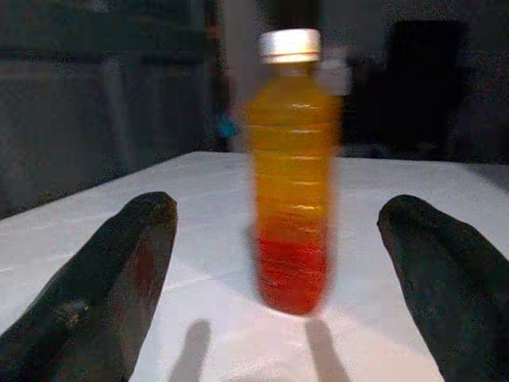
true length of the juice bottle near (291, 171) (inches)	7.8
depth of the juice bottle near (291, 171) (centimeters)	20.8
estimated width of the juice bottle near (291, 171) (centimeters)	5.1
